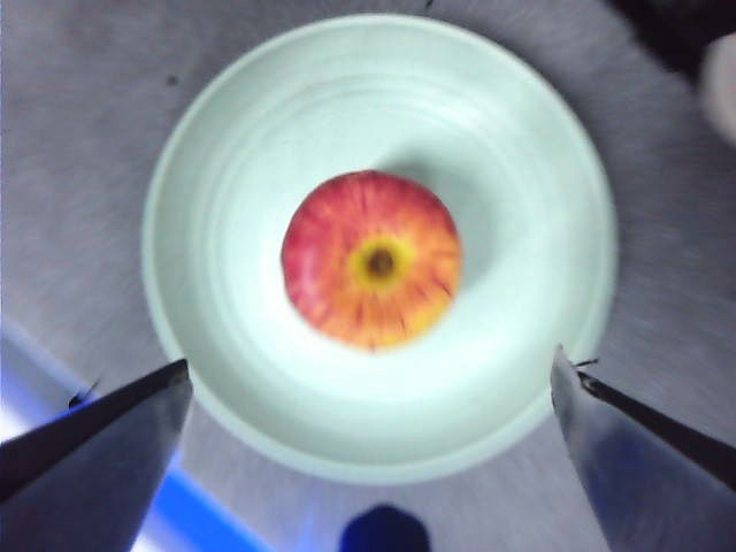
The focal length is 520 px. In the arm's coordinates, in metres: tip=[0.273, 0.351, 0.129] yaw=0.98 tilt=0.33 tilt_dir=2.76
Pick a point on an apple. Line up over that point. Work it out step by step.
Apple: pixel (372, 253)
Spot straight below the gripper: (385, 341)
Offset right in the picture ≈ -0.006 m
Offset up in the picture ≈ 0.030 m
Picture right, in the arm's axes = (cos(yaw), sin(yaw)) = (cos(0.98), sin(0.98)) = (0.557, 0.830)
Picture up, in the arm's axes = (-sin(yaw), cos(yaw)) = (-0.830, 0.557)
Move = offset right * picture right + offset up * picture up = -0.006 * (0.557, 0.830) + 0.030 * (-0.830, 0.557) = (-0.028, 0.012) m
New position = tip + move = (0.273, 0.351) + (-0.028, 0.012) = (0.245, 0.363) m
Length of the move = sqrt((-0.028)^2 + 0.012^2) = 0.030 m
Lined up before the move (within 0.02 m)? 0.030 >= 0.02, so no
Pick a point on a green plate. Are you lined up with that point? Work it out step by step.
Green plate: pixel (418, 98)
Spot straight below the gripper: (385, 341)
Offset right in the picture ≈ 0.010 m
Offset up in the picture ≈ 0.098 m
Picture right, in the arm's axes = (cos(yaw), sin(yaw)) = (cos(0.98), sin(0.98)) = (0.557, 0.830)
Picture up, in the arm's axes = (-sin(yaw), cos(yaw)) = (-0.830, 0.557)
Move = offset right * picture right + offset up * picture up = 0.010 * (0.557, 0.830) + 0.098 * (-0.830, 0.557) = (-0.076, 0.063) m
New position = tip + move = (0.273, 0.351) + (-0.076, 0.063) = (0.197, 0.414) m
Length of the move = sqrt((-0.076)^2 + 0.063^2) = 0.099 m
Lined up (within 0.02 m)? 0.099 >= 0.02, so no
